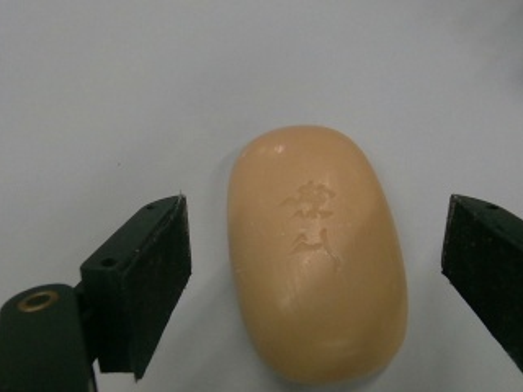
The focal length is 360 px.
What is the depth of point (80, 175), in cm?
15.3
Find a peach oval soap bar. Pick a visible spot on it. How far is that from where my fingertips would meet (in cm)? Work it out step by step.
Where the fingertips would meet: pixel (309, 219), depth ~ 11.4 cm
Peach oval soap bar: pixel (314, 247), depth ~ 11.4 cm
Forward = object depth - fingertip depth = 11.4 - 11.4 = 0.0 cm
Right of the fingertips ~ 0.2 cm
Down from the fingertips ~ 0.9 cm
Total distance = sqrt(forward**2 + right**2 + down**2) = sqrt(0.0**2 + 0.2**2 + 0.9**2) = 0.9 cm
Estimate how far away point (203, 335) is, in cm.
12.6
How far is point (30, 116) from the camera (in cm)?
16.7
